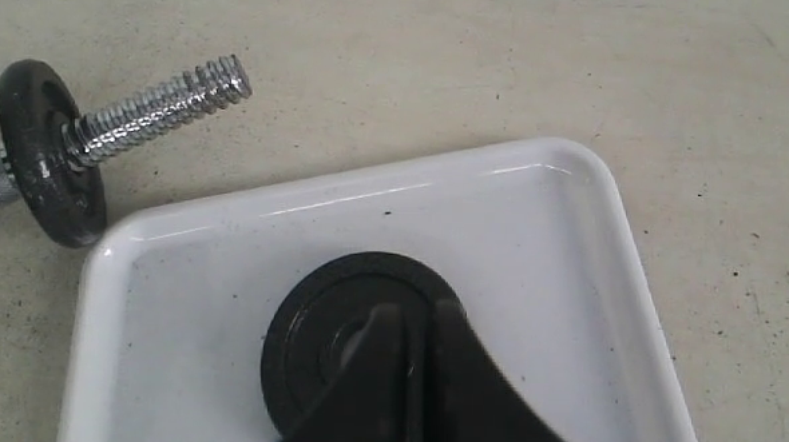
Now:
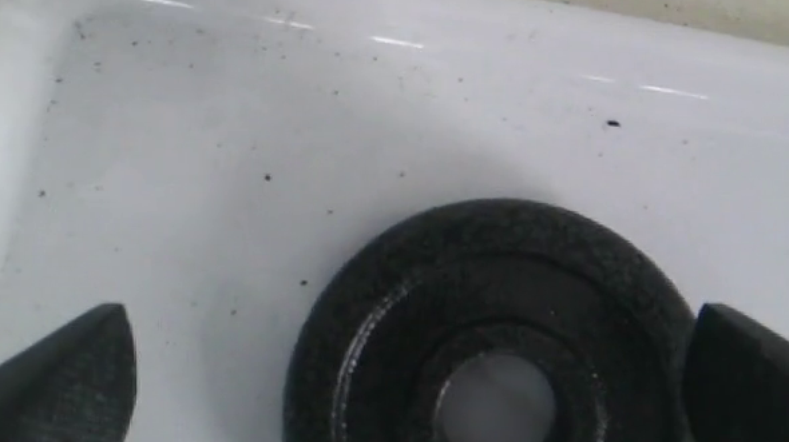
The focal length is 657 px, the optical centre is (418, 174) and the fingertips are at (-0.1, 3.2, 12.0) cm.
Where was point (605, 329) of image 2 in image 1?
[401, 293]
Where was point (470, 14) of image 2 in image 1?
[306, 190]
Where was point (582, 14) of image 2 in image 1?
[355, 171]
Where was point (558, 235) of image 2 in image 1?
[365, 261]
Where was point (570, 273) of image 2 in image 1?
[377, 275]
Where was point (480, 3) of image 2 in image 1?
[309, 184]
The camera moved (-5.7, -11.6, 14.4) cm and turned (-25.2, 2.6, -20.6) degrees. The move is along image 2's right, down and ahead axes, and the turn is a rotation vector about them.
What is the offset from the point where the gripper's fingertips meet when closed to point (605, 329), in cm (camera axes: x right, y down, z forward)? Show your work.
Match in image 1: (401, 293)
Lens distortion: small
With the camera's turn undone = (401, 293) rotated by (25.2, -2.6, 20.6) degrees = (382, -15)
Shift in y = -15 - 329 = -344 px
Pixels from centre = -15 - 174 = -189 px
Depth = (focal length × move down - pixels from centre × move ahead) / shift = (657 × (-11.6) - (-189) × 14.4) / (-344) = (-7621.2 - (-2721.6)) / (-344) = -4899.6 / (-344) = 14.2 cm
Right of the camera = (x - centre x) × depth / focal length = (605 - 418) × 14.2 / 657 = 4.0 cm
Down from the camera = (y - centre y) × depth / focal length = (329 - 174) × 14.2 / 657 = 3.4 cm
Offset = (right, down, depth) - fingertips = (4.0, 3.4, 14.2) - (-0.1, 3.2, 12.0) = (4.1, 0.2, 2.2) cm
Would closing now pinch that exact spot? no
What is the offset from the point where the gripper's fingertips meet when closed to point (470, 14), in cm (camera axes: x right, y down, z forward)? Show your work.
Match in image 1: (306, 190)
Lens distortion: small
With the camera's turn undone = (306, 190) rotated by (25.2, -2.6, 20.6) degrees = (319, -164)
Shift in y = -164 - 14 = -178 px
Pixels from centre = -164 - 174 = -338 px
Depth = (focal length × move down - pixels from centre × move ahead) / shift = (657 × (-11.6) - (-338) × 14.4) / (-178) = (-7621.2 - (-4867.2)) / (-178) = -2754 / (-178) = 15.5 cm
Right of the camera = (x - centre x) × depth / focal length = (470 - 418) × 15.5 / 657 = 1.2 cm
Down from the camera = (y - centre y) × depth / focal length = (14 - 174) × 15.5 / 657 = -3.8 cm
Offset = (right, down, depth) - fingertips = (1.2, -3.8, 15.5) - (-0.1, 3.2, 12.0) = (1.3, -7.0, 3.5) cm
Would closing now pinch that exact spot? no
